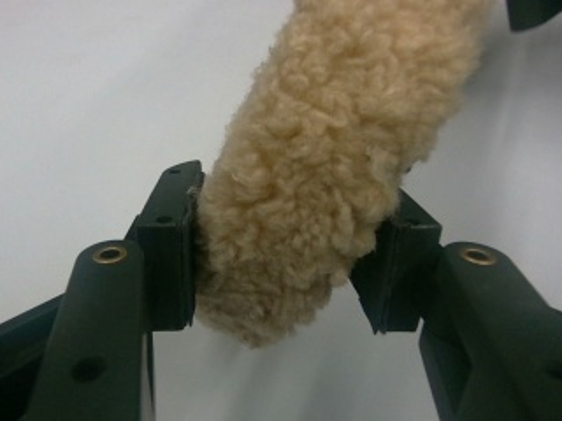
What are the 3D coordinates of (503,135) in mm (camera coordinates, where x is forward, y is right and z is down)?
(222, 122, -41)

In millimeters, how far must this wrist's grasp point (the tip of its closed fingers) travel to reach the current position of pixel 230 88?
156

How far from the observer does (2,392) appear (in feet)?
0.179

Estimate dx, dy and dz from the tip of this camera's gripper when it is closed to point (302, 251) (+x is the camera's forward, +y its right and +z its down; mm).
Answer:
(-24, 10, 13)

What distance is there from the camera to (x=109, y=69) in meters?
0.253

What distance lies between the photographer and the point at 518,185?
0.656 feet

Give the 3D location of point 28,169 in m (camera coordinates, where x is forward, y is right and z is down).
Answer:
(0.193, -0.136, -0.022)

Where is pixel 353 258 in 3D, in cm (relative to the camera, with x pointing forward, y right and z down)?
(8.6, 1.6, 1.1)

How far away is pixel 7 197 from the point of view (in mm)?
180

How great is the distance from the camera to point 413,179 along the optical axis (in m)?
0.199

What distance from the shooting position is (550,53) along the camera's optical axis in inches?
10.92

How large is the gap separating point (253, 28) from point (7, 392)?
0.290 metres

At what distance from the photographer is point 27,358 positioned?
0.190ft

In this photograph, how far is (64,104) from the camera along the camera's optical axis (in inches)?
8.98

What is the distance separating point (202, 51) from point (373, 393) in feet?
0.788

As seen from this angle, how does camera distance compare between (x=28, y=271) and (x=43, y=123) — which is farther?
(x=43, y=123)

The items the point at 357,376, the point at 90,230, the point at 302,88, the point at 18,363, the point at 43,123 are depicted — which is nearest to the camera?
the point at 18,363

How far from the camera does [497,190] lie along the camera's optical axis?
0.197 meters

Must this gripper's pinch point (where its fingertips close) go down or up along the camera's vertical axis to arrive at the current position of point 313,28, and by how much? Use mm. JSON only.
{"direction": "up", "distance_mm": 32}

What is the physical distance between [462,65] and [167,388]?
0.429 feet

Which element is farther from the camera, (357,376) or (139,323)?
(357,376)

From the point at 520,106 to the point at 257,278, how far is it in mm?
226

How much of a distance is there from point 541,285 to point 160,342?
0.510 ft

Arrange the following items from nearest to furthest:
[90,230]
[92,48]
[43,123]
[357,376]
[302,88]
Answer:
[302,88], [357,376], [90,230], [43,123], [92,48]

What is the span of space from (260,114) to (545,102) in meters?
0.234

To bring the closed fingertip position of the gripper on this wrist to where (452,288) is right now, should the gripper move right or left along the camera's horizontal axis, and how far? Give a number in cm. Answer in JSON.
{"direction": "right", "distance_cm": 3.6}

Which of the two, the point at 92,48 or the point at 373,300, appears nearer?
the point at 373,300
